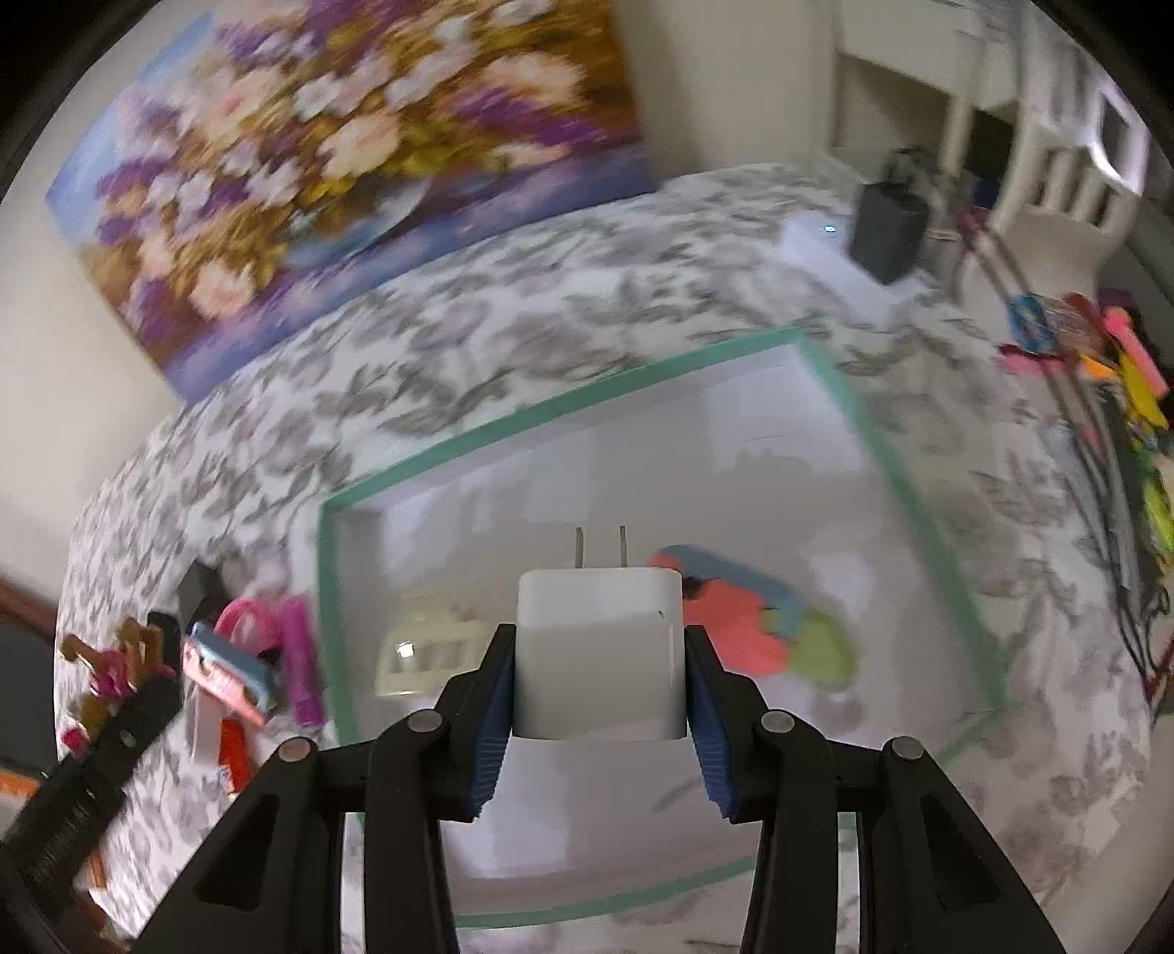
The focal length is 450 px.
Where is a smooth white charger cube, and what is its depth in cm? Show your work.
Location: (601, 637)
Edges: (515, 653), (683, 653)
Apparent size = 683 − 515 = 168 px
True size ≈ 4.0 cm
Depth = focal length × true size ÷ apparent size = 450 × 4.0 ÷ 168 = 10.7 cm
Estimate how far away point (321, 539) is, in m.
0.22
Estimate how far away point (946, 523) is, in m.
0.19
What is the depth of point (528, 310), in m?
0.30
